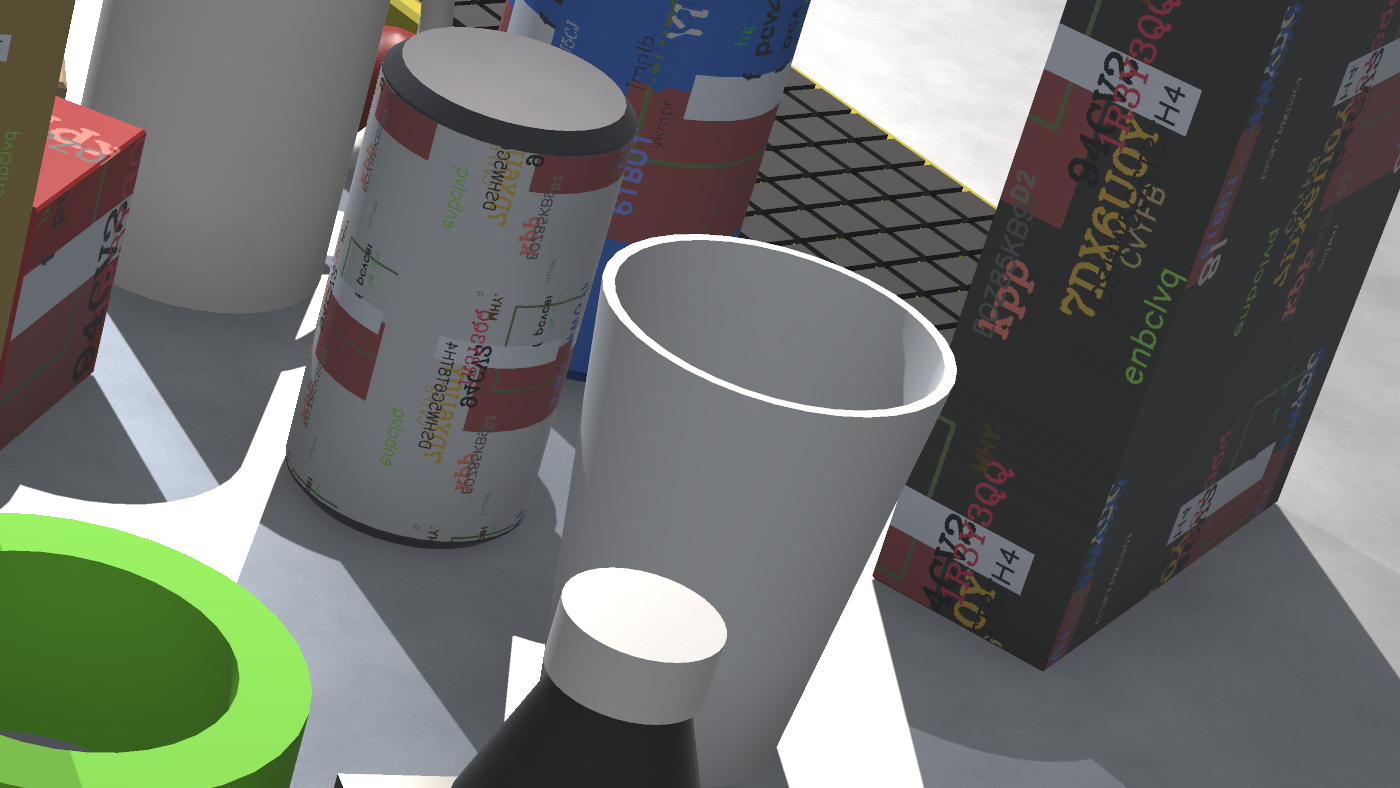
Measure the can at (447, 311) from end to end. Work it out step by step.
True size ≈ 13.4 cm
Edge pixels: (382, 539), (526, 37)
Size in the image = √((526 − 382)² + (539 − 37)²) = 522 px
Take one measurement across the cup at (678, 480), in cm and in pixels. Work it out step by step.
True size ≈ 7.5 cm
Edge pixels: (578, 431), (862, 571)
Size in the image = √((862 − 578)² + (571 − 431)²) = 317 px
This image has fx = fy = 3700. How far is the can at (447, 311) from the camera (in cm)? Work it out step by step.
Depth = focal length × true size ÷ size in the image = 3700 × 13.4 ÷ 522 = 95.0 cm
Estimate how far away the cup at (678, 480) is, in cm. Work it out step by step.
Depth = focal length × true size ÷ size in the image = 3700 × 7.5 ÷ 317 = 87.5 cm
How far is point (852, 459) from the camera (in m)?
0.842
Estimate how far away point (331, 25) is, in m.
1.010
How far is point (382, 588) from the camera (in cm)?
93.5
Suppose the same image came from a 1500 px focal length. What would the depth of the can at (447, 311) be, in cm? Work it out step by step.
Depth = focal length × true size ÷ size in the image = 1500 × 13.4 ÷ 522 = 38.5 cm
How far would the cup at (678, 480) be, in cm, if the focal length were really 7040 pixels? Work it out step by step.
Depth = focal length × true size ÷ size in the image = 7040 × 7.5 ÷ 317 = 166.6 cm
